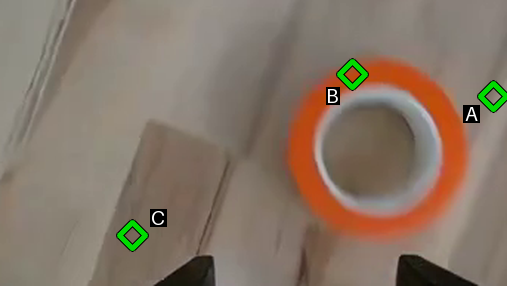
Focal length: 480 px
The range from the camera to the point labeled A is 18.8 centimetres.
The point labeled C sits 19.4 centimetres from the camera.
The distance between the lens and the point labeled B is 16.8 centimetres.
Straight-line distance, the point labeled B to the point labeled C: 10.7 centimetres.
